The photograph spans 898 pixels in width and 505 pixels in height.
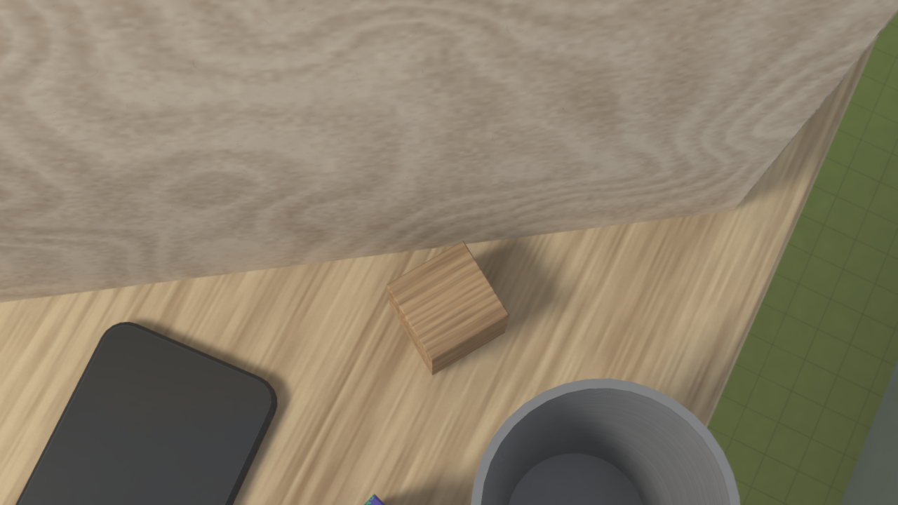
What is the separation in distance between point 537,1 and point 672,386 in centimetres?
22.0

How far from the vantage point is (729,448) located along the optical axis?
1.145 metres

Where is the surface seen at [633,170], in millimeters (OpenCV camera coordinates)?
(62, -28, 405)

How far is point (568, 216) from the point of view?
0.449 m

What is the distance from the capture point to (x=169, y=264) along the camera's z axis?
0.440m

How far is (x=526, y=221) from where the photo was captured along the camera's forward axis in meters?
0.448

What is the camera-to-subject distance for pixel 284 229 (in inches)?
16.39

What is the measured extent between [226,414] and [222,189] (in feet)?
0.354

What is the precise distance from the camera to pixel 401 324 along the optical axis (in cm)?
45.9

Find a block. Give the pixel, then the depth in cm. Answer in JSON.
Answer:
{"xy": [447, 307], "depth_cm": 42.8}

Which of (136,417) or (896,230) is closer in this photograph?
(136,417)

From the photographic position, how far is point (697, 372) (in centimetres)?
45.5

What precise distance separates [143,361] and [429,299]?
4.36 inches

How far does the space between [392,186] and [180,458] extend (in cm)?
13.4

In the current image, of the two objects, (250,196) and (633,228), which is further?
(633,228)

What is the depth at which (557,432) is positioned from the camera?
1.347ft

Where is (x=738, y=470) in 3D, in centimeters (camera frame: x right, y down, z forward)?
(27.6, 20.7, 114.0)

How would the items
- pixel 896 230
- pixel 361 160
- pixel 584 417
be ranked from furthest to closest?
pixel 896 230 > pixel 584 417 > pixel 361 160
